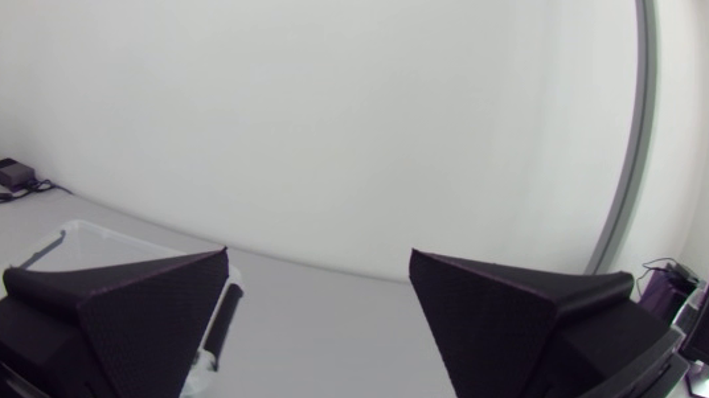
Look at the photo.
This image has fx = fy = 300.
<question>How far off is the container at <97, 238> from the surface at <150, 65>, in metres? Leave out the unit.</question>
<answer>0.474</answer>
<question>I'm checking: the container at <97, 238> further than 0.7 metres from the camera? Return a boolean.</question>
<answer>false</answer>
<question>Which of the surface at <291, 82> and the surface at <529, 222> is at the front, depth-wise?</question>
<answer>surface at <291, 82></answer>
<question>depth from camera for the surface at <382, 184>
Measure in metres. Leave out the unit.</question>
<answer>0.678</answer>
